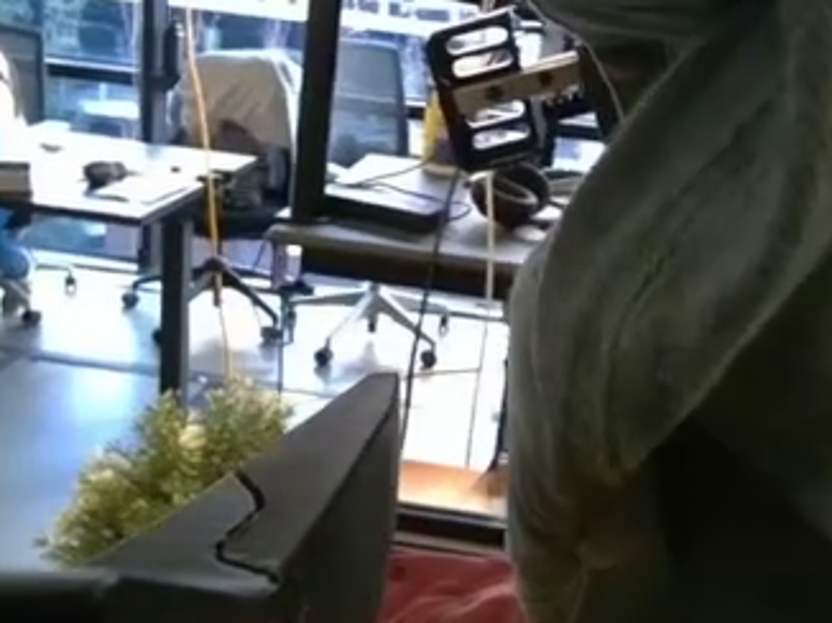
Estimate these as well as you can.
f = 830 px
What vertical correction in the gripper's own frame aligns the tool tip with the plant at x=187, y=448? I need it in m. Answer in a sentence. In the gripper's own frame, the vertical correction needed to align with the plant at x=187, y=448 is 0.205 metres down.
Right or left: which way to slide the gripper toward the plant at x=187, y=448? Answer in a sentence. Relative to the end effector, the plant at x=187, y=448 falls on the left.
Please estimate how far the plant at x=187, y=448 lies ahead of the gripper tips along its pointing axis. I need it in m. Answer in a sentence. Along the tool axis, the plant at x=187, y=448 sits beyond the tool tip by 0.311 metres.
